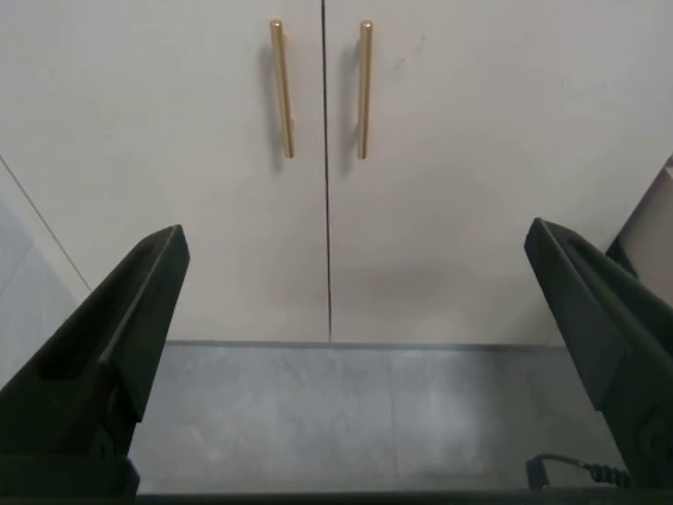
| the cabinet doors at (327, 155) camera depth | 52.2 centimeters |
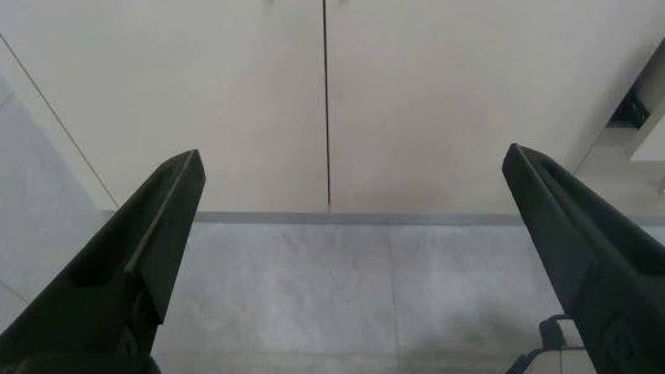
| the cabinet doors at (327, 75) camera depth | 50.8 centimeters |
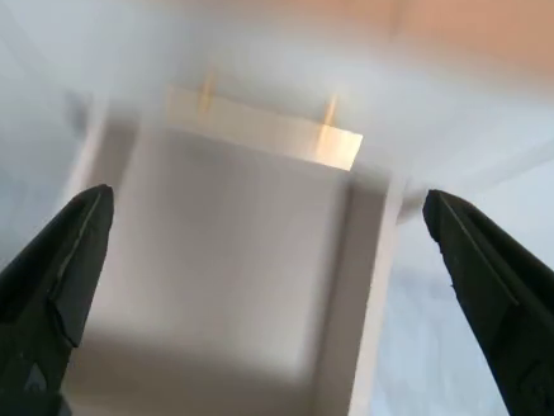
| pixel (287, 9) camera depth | 20.6 centimeters |
